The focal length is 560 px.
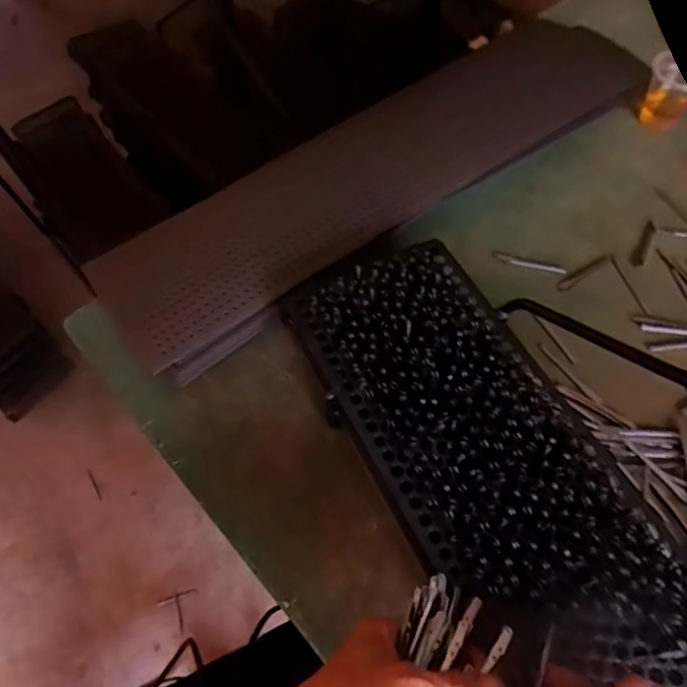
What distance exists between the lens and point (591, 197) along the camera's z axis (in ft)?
1.962

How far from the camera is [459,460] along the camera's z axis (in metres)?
0.361

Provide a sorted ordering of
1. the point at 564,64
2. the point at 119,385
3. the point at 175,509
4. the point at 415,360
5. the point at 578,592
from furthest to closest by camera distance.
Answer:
the point at 175,509 > the point at 564,64 > the point at 119,385 > the point at 415,360 > the point at 578,592

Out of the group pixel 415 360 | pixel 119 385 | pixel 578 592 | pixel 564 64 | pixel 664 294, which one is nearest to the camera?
pixel 578 592

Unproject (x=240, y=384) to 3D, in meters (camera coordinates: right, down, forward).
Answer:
(-0.090, 0.036, 0.486)

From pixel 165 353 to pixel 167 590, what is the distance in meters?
0.643

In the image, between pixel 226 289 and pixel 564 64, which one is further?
pixel 564 64

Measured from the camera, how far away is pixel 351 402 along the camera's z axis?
402 mm

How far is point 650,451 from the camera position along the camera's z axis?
1.473 ft

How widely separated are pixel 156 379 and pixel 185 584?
2.033 ft

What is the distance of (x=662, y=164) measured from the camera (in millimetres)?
617

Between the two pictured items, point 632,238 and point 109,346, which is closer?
point 109,346

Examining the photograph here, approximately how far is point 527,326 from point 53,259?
1.316m

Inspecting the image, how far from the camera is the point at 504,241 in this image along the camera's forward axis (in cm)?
56.5

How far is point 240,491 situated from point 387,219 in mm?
281

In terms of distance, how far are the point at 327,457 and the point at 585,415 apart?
0.217 meters

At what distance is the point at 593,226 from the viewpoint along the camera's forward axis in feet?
1.876

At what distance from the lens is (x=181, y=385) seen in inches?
18.78

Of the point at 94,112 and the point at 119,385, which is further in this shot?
the point at 94,112

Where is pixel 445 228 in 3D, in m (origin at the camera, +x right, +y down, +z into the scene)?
(0.108, -0.121, 0.588)

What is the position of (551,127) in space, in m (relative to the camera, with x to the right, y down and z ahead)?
(0.222, -0.231, 0.596)

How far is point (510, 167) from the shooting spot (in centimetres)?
60.8

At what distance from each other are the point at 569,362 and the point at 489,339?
0.422 feet
